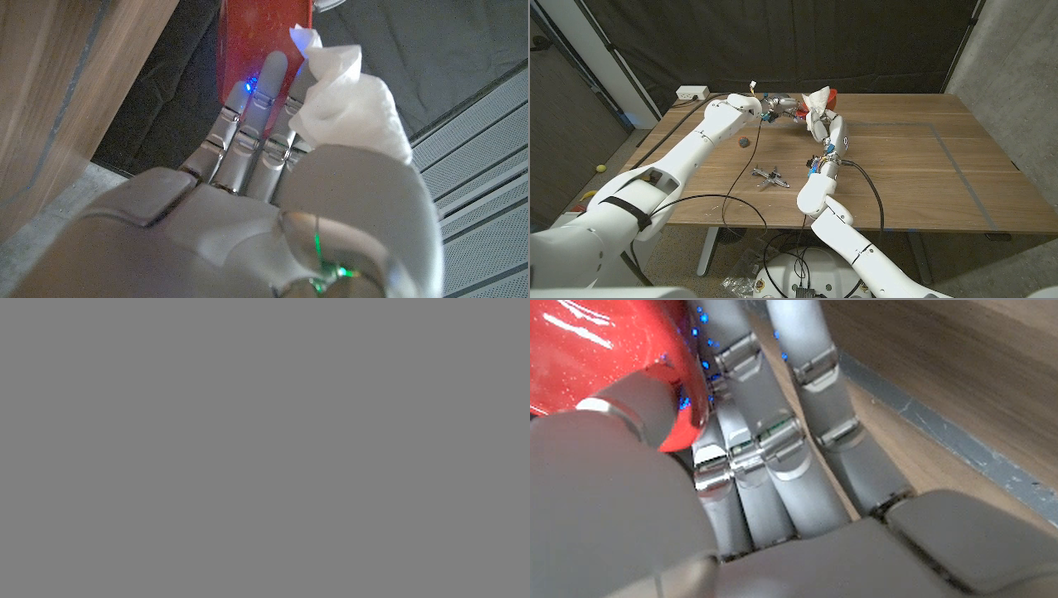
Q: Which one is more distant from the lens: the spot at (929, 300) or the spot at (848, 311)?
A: the spot at (848, 311)
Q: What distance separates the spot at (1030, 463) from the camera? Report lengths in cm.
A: 20.5cm
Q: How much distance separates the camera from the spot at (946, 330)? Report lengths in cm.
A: 20.1cm
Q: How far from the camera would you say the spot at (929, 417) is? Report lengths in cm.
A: 23.5cm
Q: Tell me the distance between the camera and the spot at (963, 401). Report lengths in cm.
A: 21.4cm
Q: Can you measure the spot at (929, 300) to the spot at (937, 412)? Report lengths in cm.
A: 6.5cm
